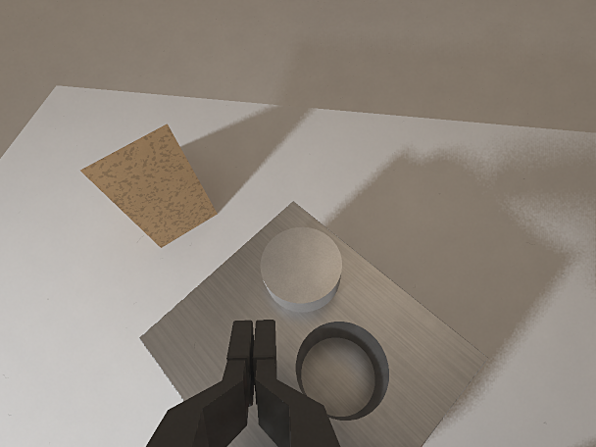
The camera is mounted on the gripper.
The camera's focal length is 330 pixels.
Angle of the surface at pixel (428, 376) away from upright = 90°
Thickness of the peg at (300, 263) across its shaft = 4 centimeters
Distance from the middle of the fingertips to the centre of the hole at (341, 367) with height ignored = 3 centimeters
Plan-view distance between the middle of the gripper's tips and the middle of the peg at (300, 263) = 5 centimeters
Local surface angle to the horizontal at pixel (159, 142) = 90°
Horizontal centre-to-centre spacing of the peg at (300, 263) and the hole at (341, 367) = 5 centimeters
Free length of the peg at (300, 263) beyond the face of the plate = 2 centimeters
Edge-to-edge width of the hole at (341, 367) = 5 centimeters
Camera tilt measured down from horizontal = 61°
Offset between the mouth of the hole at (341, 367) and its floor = 5 centimeters
